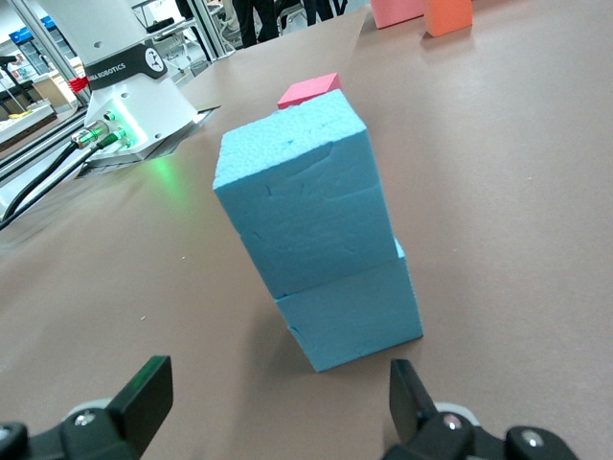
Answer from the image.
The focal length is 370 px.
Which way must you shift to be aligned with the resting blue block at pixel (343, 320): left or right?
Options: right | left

right

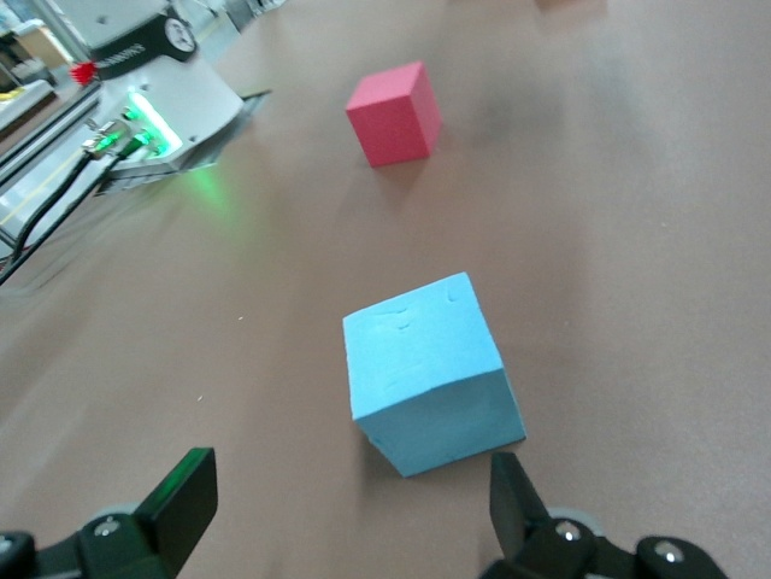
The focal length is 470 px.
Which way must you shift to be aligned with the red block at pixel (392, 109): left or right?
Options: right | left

right

